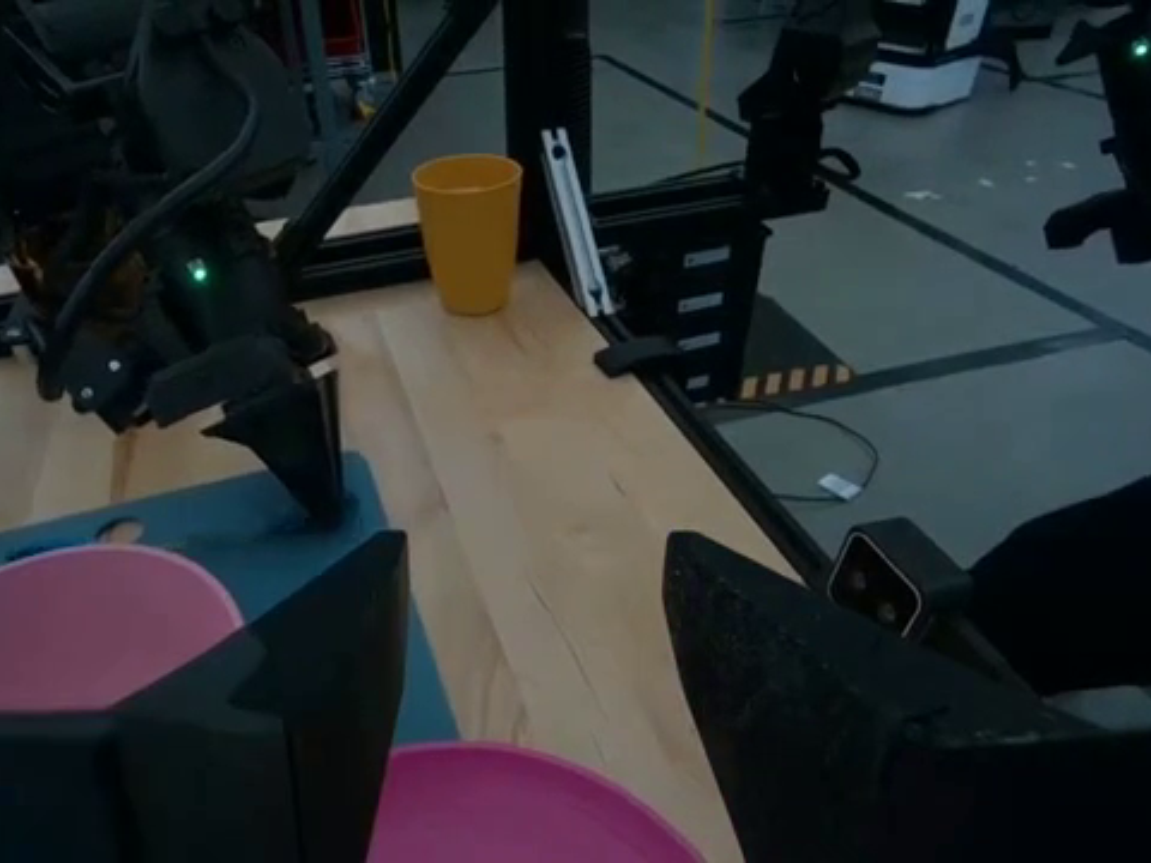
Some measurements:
gripper aperture needed for the orange cup near (471, 228) (cm)? No need to be exact. Spell it out. -> seven centimetres
How long would the orange cup near (471, 228) be if I held it up to a ruler (cm)? No need to be exact. Spell it out. -> twelve centimetres
